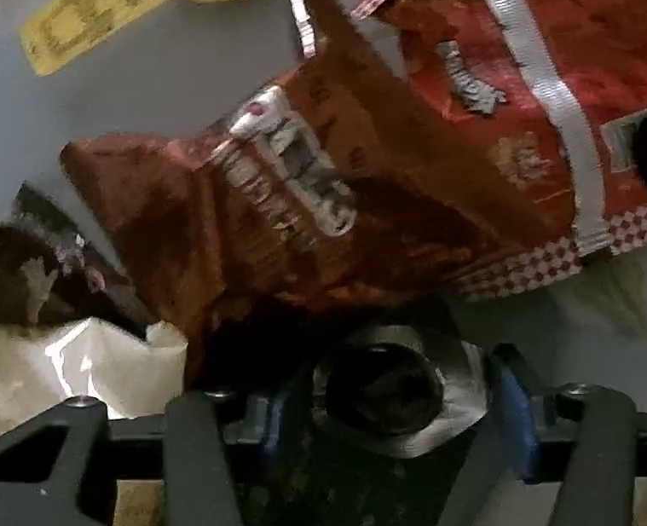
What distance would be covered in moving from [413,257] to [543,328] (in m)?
0.058

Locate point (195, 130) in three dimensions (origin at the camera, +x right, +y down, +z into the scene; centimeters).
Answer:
(-3.9, -3.9, 18.6)

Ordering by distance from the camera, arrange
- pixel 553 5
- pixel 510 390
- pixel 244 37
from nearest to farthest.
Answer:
pixel 510 390 → pixel 553 5 → pixel 244 37

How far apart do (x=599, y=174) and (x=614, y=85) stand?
0.082 feet

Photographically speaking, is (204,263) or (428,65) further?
(428,65)

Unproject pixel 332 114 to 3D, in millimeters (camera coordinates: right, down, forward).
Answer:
(2, -30, 127)

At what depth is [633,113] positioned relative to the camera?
0.152 meters

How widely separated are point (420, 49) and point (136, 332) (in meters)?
0.102

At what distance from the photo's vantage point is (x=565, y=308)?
6.80 inches

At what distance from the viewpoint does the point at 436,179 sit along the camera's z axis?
13.8 cm

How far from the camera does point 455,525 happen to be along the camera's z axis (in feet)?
0.539

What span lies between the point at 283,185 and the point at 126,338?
49 millimetres

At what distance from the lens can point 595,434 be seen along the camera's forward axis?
85 mm

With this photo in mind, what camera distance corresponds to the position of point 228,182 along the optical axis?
12.6 centimetres

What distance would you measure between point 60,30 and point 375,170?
4.73 inches

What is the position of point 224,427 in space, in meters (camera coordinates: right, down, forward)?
(-0.017, 0.028, 0.105)

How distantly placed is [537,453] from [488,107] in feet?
0.287

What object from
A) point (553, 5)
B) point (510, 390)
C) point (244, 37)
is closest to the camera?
point (510, 390)

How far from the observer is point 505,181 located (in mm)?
149

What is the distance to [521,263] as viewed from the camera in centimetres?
16.0

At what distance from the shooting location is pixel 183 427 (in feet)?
0.313

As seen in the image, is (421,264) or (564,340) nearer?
(421,264)

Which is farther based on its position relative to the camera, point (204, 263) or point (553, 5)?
point (553, 5)
